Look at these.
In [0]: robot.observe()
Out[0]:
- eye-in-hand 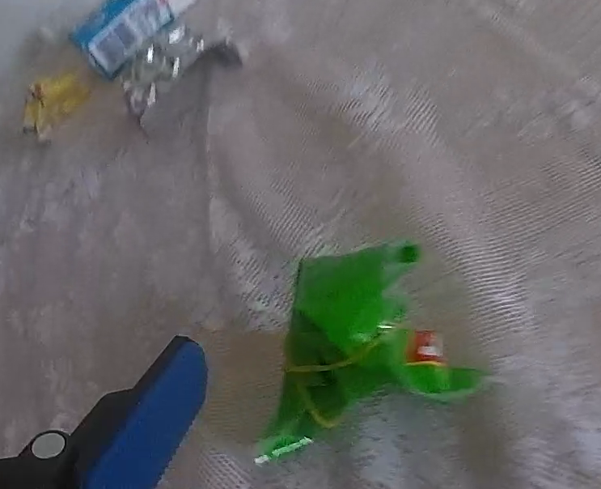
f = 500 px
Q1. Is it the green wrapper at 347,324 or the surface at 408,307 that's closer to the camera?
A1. the green wrapper at 347,324

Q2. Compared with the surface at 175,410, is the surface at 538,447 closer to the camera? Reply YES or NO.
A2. NO

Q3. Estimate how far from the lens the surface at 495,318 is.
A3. about 168 mm

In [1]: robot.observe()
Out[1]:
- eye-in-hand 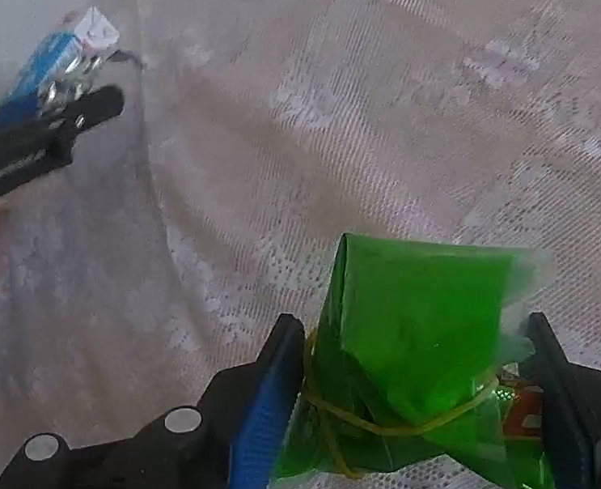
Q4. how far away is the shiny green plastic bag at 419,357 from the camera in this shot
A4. about 91 mm

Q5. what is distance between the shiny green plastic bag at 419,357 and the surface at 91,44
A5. about 386 mm

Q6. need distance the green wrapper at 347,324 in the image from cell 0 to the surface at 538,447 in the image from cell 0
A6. about 78 mm

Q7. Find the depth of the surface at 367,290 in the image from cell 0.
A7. about 144 mm

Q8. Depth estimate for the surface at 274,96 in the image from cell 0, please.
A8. about 269 mm

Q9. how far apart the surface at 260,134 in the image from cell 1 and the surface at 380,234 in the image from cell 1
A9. about 92 mm

